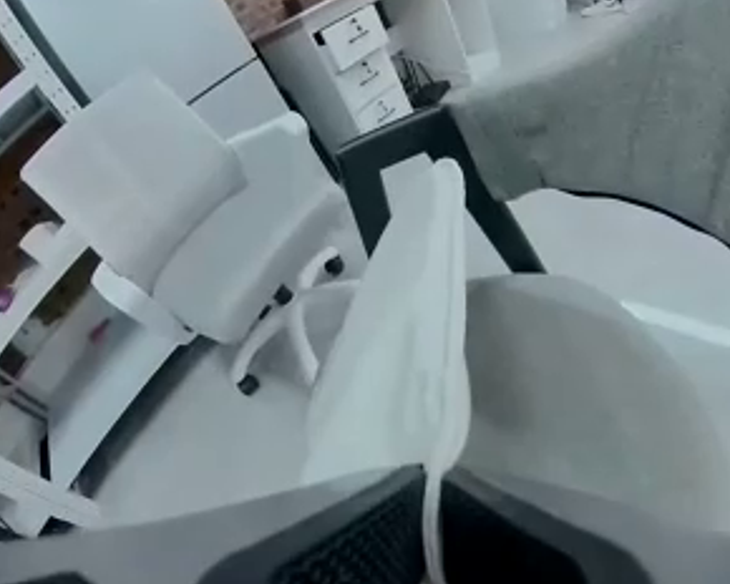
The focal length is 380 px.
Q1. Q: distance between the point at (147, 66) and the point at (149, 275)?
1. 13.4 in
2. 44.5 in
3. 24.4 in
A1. 3

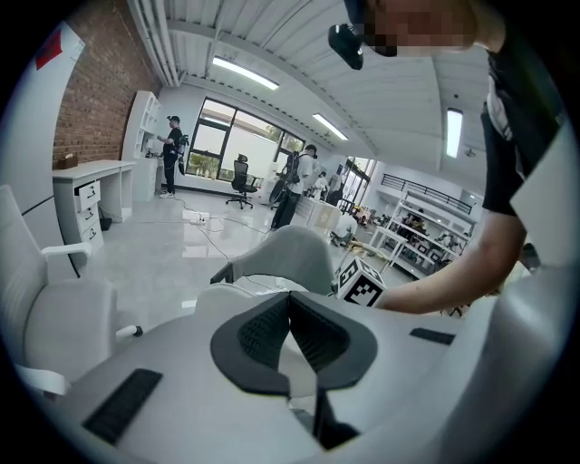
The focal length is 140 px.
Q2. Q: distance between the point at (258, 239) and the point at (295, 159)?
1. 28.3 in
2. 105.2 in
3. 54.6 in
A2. 3

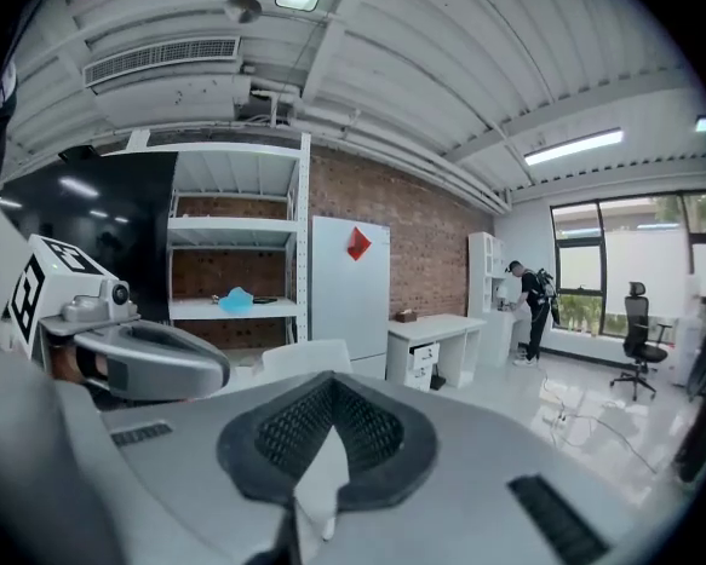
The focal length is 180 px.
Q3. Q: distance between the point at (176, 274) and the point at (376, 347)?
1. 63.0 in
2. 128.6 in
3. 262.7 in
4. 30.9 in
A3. 1

